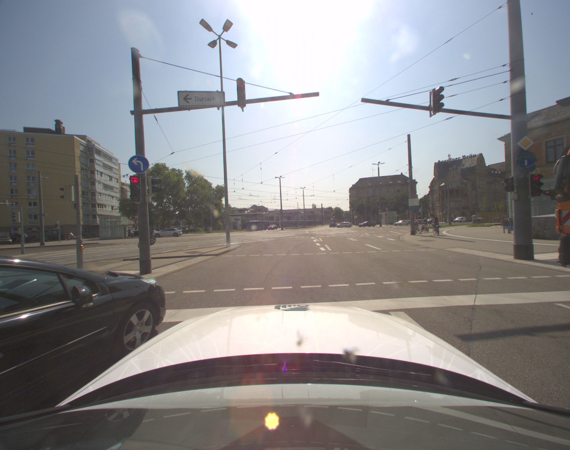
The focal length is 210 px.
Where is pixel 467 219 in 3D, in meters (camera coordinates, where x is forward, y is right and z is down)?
(67.75, 56.67, -1.45)

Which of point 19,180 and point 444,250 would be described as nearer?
point 444,250

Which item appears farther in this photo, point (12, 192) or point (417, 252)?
point (12, 192)

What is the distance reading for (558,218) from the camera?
433cm

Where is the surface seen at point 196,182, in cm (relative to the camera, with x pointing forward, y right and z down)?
(6637, -2880, -1277)

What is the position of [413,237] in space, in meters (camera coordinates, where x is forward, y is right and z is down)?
(19.22, 11.18, 1.24)

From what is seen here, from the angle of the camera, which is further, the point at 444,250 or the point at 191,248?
the point at 191,248

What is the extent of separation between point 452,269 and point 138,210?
64127 millimetres

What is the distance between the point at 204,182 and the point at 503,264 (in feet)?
249

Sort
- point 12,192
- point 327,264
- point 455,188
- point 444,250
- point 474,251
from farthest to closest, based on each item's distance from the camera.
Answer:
point 455,188 > point 12,192 > point 444,250 > point 474,251 > point 327,264

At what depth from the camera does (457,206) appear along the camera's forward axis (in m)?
76.8

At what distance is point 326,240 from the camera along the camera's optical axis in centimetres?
1922

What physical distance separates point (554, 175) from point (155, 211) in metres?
68.0

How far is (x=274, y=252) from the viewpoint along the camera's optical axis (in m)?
11.9

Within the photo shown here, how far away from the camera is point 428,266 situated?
7235mm

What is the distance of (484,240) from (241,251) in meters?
15.7

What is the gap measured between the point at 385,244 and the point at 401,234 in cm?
1012

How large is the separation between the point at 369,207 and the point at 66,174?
8582cm

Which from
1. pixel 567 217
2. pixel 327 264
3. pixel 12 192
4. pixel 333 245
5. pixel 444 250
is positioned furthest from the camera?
pixel 12 192

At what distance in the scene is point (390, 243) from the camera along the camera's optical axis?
15.3 metres

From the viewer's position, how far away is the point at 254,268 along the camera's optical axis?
24.6ft

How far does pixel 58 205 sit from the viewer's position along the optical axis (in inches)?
1829

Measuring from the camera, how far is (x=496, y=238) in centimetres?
1428
